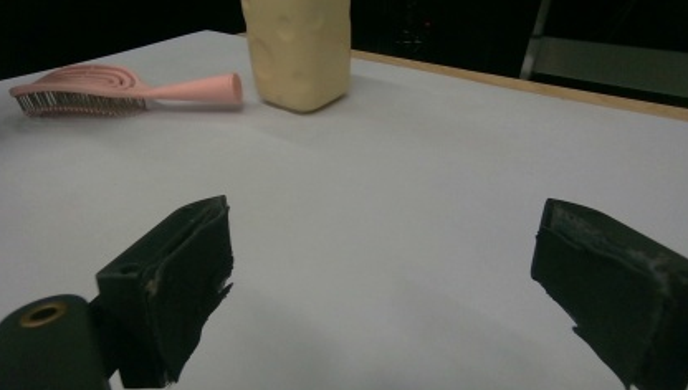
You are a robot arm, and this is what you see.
Prompt: Kindly provide the distance between the surface at 386,369 and the surface at 680,252. Round it.
Response: 0.19 m

Prompt: camera to the surface at 265,78 distance pls
Round it.
Response: 0.36 m

Prompt: Determine the additional camera distance of the surface at 680,252 over the surface at 386,369. Round it.
Response: 0.05 m

Prompt: Between the surface at 594,372 and the surface at 376,63, how much farther out is the latter? Round it.
Response: 0.34 m

Prompt: Estimate depth: the surface at 372,367. Round it.
Response: 0.16 m

